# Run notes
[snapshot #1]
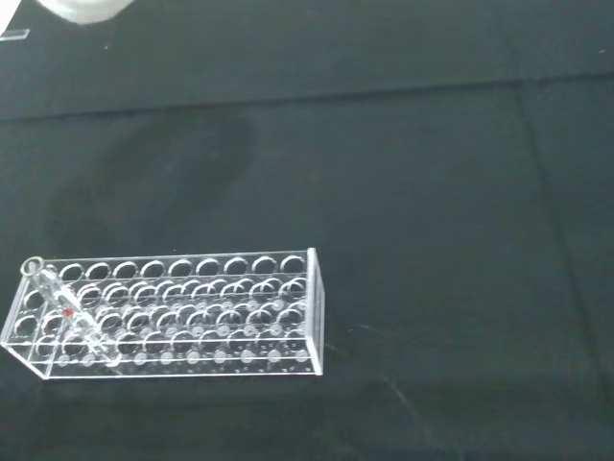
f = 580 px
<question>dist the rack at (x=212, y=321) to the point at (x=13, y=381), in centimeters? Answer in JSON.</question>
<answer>{"estimate_cm": 18.4}</answer>
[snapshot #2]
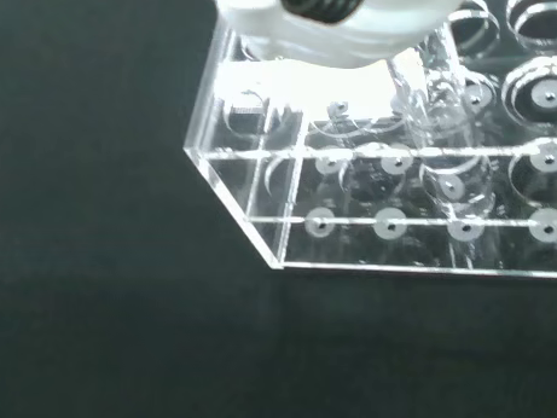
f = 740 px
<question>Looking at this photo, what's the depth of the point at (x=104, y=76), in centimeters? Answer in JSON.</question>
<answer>{"estimate_cm": 33.5}</answer>
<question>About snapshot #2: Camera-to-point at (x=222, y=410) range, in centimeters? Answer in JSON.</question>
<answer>{"estimate_cm": 24.0}</answer>
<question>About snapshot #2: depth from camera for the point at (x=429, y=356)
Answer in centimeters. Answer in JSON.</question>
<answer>{"estimate_cm": 23.0}</answer>
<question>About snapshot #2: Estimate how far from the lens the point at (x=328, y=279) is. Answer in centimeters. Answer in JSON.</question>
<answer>{"estimate_cm": 25.2}</answer>
